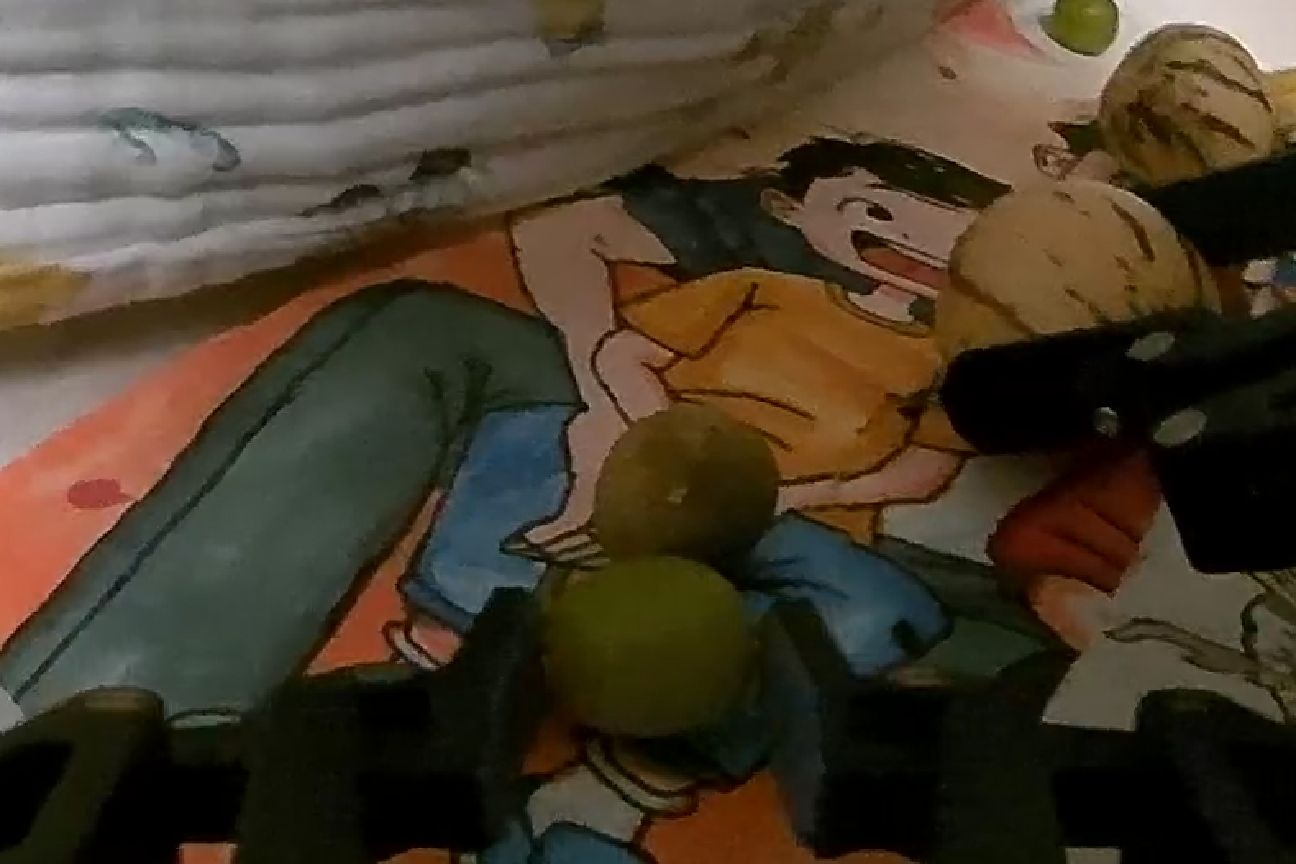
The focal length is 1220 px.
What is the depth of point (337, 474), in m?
0.195
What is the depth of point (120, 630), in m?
0.162
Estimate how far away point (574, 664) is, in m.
0.154
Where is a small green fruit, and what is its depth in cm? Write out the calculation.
Location: (650, 641)
Edges: (649, 558), (649, 738)
Size in the image = 738 − 558 = 180 px
True size ≈ 2.4 cm
Depth = focal length × true size / size in the image = 1220 × 2.4 / 180 = 16.3 cm
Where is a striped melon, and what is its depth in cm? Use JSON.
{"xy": [1188, 109], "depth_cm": 30.9}
